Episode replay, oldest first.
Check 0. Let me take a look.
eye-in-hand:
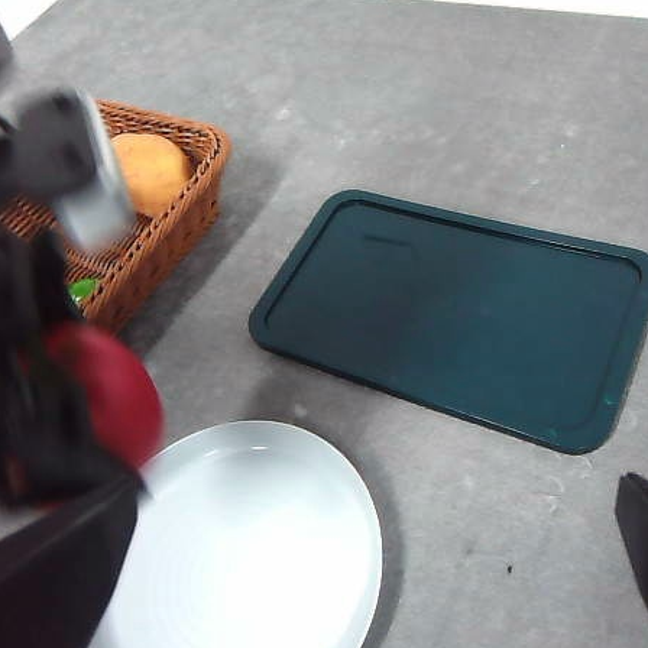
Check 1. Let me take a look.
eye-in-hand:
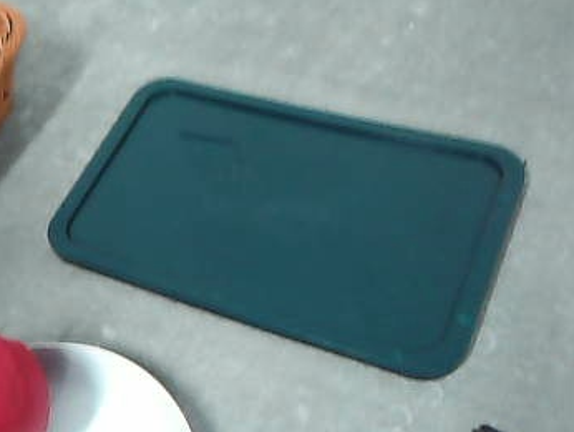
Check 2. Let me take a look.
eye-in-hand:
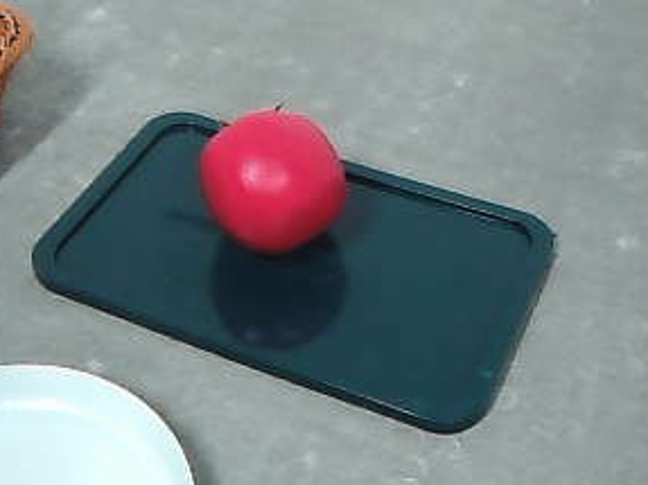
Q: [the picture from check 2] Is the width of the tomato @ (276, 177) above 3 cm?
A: Yes.
